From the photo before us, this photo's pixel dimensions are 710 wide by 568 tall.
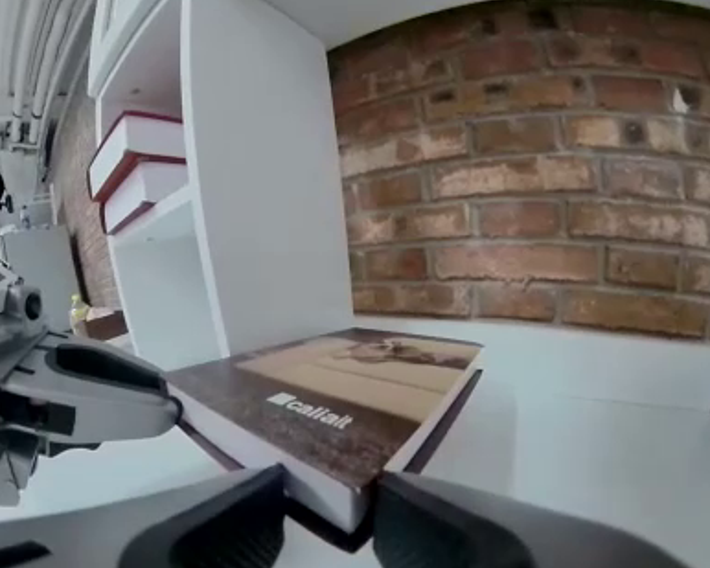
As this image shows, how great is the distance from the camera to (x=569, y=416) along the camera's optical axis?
0.791ft

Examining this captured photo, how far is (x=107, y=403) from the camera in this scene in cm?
10.5

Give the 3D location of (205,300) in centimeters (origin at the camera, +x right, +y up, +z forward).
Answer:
(-27.1, -2.3, 46.4)

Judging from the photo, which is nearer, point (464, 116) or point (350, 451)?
point (350, 451)

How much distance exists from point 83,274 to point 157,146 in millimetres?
2337

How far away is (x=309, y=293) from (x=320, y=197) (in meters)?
0.122

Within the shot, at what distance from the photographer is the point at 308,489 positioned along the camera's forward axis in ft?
0.289

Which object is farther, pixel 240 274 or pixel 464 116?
pixel 464 116

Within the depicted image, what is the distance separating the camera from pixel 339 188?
385 millimetres

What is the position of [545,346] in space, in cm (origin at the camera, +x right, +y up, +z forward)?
(23.1, -6.7, 29.7)

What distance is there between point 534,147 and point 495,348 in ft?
0.893

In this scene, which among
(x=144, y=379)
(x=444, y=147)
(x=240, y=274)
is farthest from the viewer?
(x=444, y=147)

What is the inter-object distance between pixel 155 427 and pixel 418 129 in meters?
0.473

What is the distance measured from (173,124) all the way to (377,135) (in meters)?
0.296

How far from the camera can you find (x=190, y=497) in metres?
0.061

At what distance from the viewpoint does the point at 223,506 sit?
6.0 centimetres

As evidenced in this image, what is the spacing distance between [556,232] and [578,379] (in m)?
0.191

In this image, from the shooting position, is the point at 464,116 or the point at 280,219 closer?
the point at 280,219

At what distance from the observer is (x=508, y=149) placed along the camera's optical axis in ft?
1.154

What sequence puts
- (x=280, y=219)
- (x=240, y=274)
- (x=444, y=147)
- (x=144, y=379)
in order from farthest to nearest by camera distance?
(x=444, y=147) → (x=280, y=219) → (x=240, y=274) → (x=144, y=379)

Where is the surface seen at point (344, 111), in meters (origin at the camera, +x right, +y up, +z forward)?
(-0.014, 0.298, 0.456)

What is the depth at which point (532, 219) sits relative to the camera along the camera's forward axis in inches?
13.82

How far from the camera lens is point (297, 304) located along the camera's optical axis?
0.993ft
